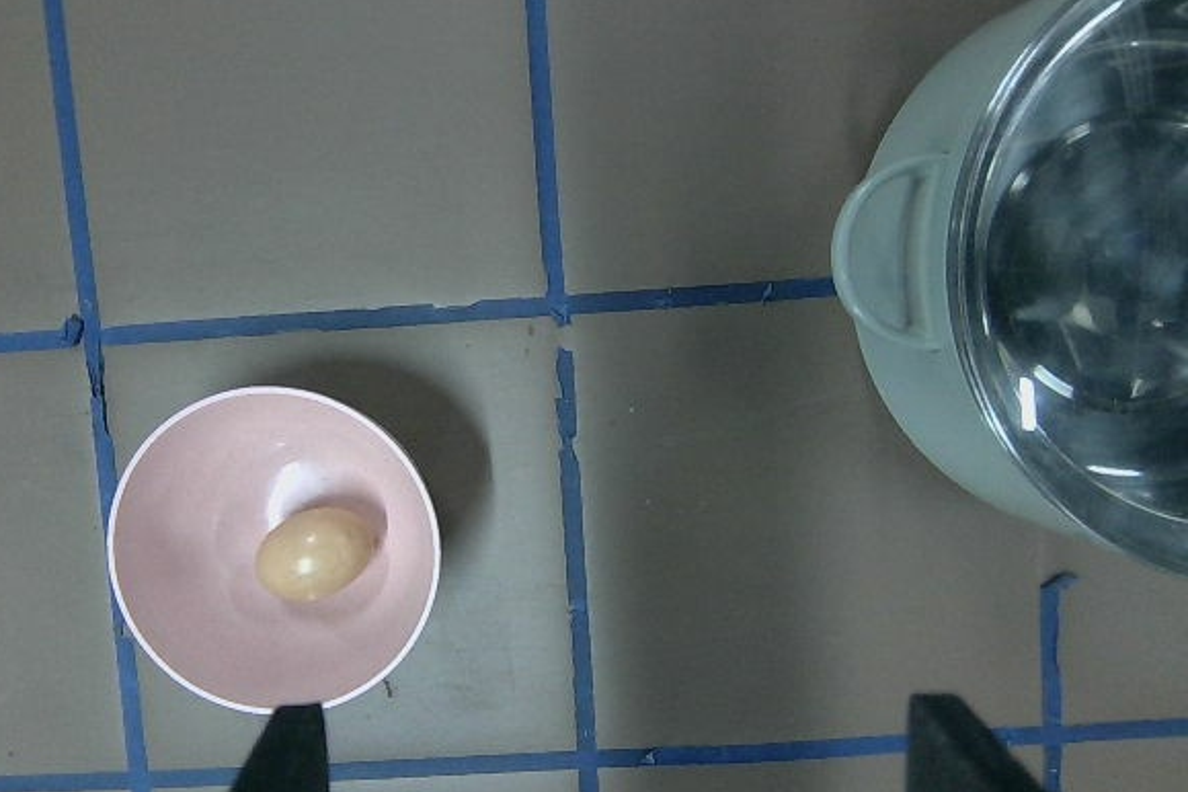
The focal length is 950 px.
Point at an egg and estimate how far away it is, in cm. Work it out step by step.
Pixel: (319, 555)
Edges: (268, 589), (373, 507)
Apparent size = sqrt((373 - 268)^2 + (589 - 507)^2) = 133 px
Physical size ≈ 6.3 cm
Distance from the camera = focal length * physical size / apparent size = 950 * 6.3 / 133 = 45.0 cm
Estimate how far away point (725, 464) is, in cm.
48.2
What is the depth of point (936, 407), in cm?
38.2
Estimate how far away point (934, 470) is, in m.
0.478
